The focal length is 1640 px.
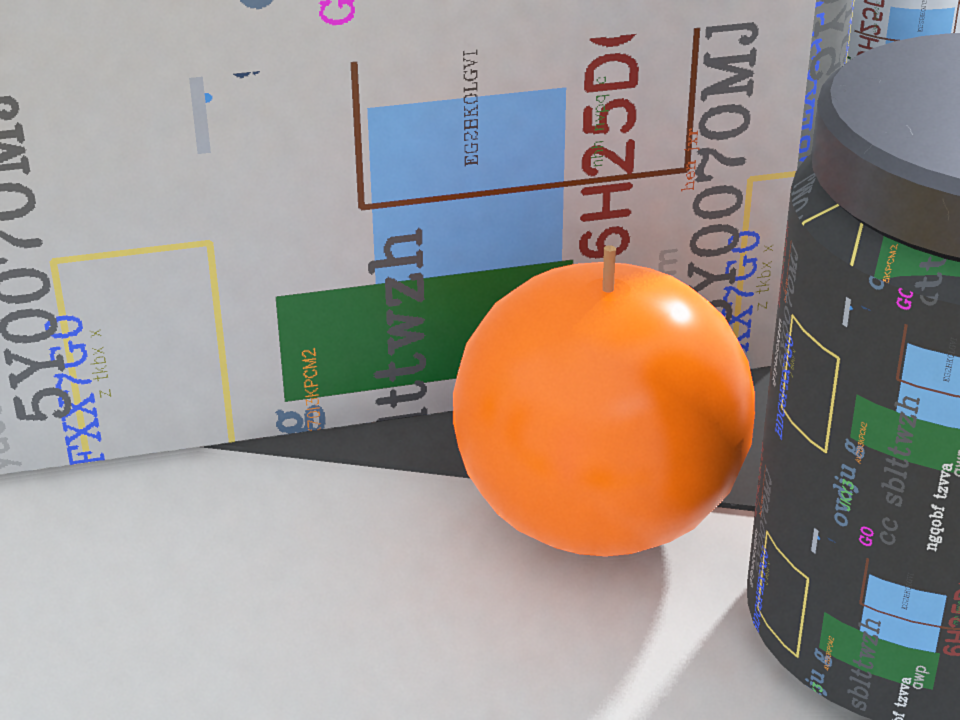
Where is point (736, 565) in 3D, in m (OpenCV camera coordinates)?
(0.059, 0.047, 0.375)

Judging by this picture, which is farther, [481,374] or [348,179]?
[348,179]

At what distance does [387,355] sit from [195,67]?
9.0 cm

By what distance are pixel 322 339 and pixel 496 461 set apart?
0.235 feet

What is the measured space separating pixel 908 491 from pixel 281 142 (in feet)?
0.528

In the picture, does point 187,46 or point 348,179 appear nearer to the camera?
point 187,46

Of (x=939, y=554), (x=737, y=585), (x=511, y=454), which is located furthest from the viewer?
(x=737, y=585)

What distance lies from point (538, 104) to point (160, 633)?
147 mm

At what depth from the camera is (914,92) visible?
29.2 cm

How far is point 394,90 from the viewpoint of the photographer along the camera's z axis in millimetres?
369

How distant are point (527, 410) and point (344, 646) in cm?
6.5

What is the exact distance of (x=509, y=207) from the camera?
0.393 metres

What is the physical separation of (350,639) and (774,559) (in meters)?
0.093

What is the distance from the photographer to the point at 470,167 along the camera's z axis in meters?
0.385

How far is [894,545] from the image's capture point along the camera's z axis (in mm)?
301

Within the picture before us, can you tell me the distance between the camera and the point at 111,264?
377mm

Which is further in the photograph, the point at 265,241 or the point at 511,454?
the point at 265,241

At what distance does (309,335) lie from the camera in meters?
0.400

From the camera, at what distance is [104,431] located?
401mm

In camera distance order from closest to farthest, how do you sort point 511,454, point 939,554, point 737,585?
point 939,554, point 511,454, point 737,585

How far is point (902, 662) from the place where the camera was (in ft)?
1.029

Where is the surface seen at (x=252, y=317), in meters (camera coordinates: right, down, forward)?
(-0.054, -0.010, 0.393)

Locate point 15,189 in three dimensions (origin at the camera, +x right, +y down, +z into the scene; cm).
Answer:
(-10.2, -3.8, 36.1)
